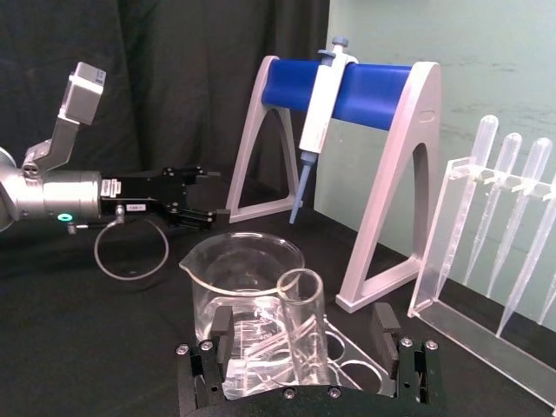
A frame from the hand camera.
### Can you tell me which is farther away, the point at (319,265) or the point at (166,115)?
The point at (166,115).

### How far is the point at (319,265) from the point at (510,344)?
Around 24.3 cm.

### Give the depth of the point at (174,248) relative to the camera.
Around 50.6 cm.

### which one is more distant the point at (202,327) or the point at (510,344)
The point at (510,344).

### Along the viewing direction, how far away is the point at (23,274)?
Around 42.9 cm.

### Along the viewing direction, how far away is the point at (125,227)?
Around 55.5 cm.

